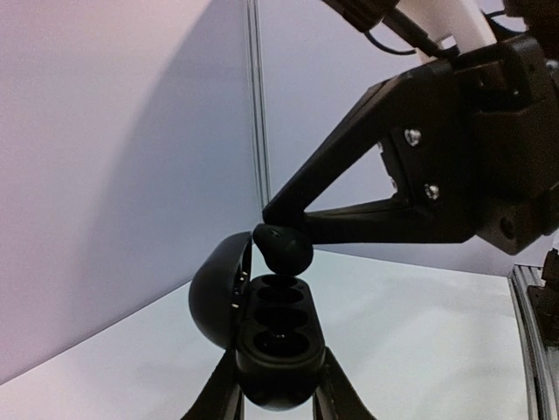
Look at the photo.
Width-wise, the black earbud at (x=286, y=248) comes in at 2.1 centimetres.
Looking through the camera, the black earbud at (x=286, y=248) is about 10.5 centimetres away.
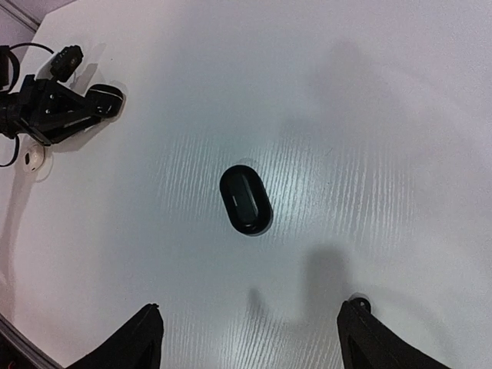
Width-wise, the glossy black oval charging case comes in at 4.0 centimetres.
Looking through the camera, the glossy black oval charging case is about 23.9 centimetres away.
